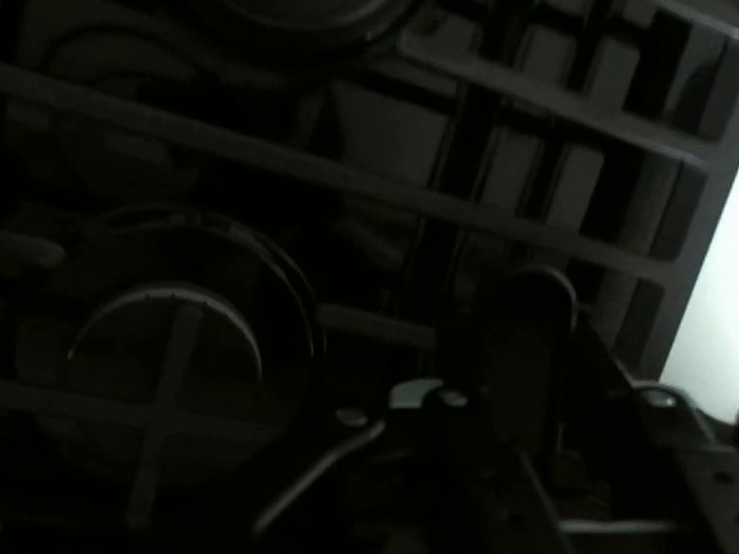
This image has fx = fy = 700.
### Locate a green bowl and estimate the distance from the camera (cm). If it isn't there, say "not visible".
not visible

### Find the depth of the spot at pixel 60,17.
Depth: 24.4 centimeters.

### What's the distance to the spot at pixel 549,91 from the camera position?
Its depth is about 25.5 centimeters.

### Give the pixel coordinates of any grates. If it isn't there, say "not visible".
206,139

